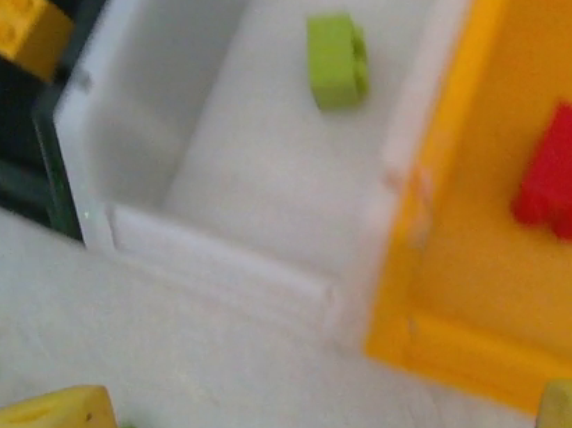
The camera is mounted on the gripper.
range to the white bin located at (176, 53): 227mm
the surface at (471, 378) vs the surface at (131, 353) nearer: the surface at (471, 378)
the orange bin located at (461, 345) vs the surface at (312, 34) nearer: the orange bin located at (461, 345)
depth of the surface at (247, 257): 204mm
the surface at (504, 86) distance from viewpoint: 234mm
